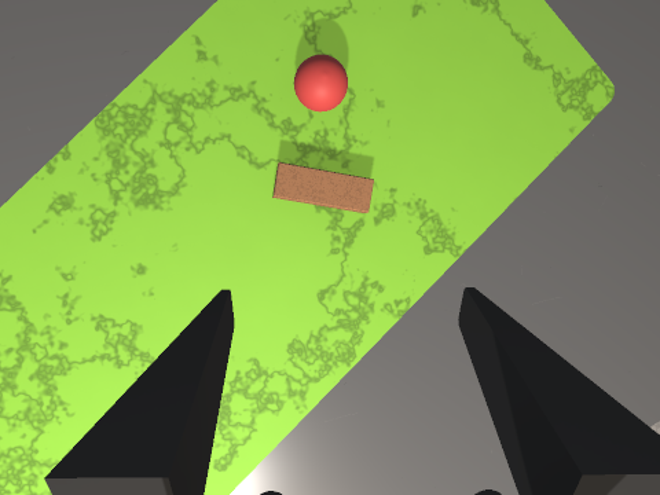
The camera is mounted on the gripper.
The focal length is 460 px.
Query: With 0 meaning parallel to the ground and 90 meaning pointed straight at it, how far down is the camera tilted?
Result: 80 deg
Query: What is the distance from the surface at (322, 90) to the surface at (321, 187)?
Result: 7 centimeters
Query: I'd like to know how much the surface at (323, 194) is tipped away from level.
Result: 0 deg
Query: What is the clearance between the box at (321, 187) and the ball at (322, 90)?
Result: 4 centimeters
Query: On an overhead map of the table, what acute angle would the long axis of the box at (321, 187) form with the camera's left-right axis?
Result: 9 deg
